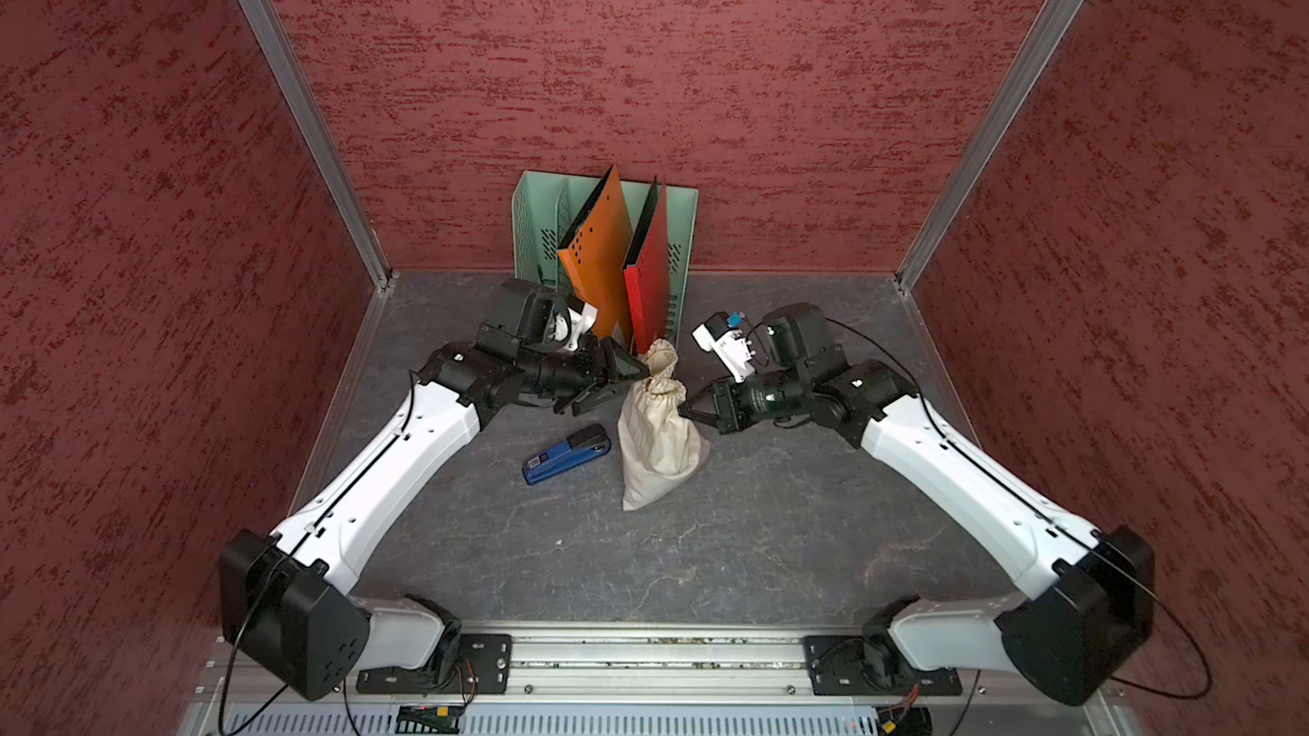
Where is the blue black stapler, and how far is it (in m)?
(590, 442), 0.940 m
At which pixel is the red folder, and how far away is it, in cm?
(646, 269), 84.1 cm
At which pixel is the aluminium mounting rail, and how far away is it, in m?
(538, 664), 0.770 m
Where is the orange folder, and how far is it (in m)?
(598, 247), 0.933 m
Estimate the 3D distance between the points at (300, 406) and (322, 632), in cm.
67.6
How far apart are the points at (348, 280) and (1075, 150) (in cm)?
129.0
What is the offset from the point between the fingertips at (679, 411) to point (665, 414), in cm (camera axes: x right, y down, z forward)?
-2.0, 0.1, -1.0
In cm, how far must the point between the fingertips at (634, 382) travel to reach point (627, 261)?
19.4
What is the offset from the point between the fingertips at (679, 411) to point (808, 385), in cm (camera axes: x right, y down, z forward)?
12.2, -5.2, -15.4
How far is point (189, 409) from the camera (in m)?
0.72
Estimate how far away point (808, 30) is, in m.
0.86
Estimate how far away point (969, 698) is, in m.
0.73
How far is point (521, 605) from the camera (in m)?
0.81
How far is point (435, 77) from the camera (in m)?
0.92
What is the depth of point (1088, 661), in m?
0.40
